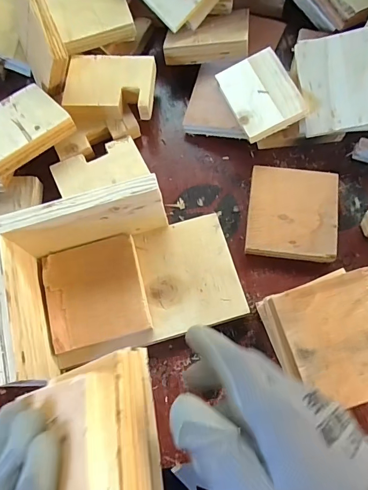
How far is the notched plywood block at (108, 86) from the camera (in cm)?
41.0
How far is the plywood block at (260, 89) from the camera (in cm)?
38.8
